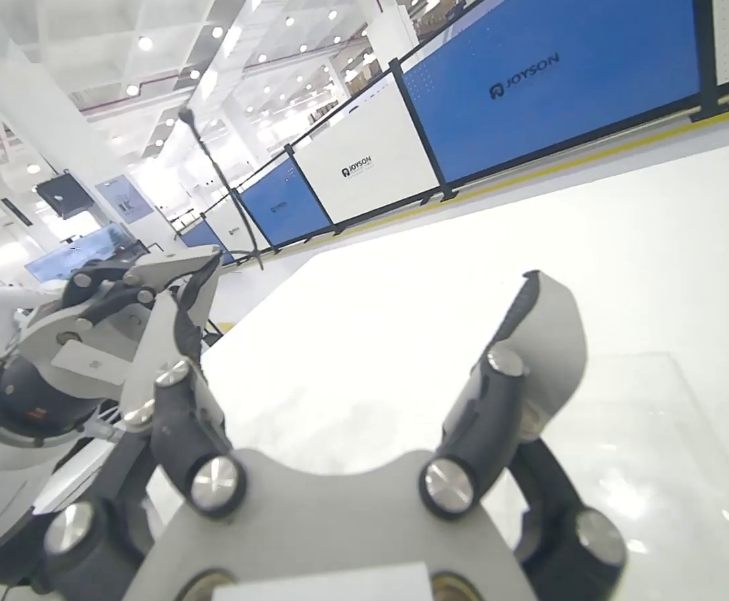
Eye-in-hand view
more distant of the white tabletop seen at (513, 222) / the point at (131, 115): The point at (131, 115).
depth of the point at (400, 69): 6 feet.
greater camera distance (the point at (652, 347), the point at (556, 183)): The point at (556, 183).
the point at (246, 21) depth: 17 feet.
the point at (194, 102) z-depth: 20 feet.
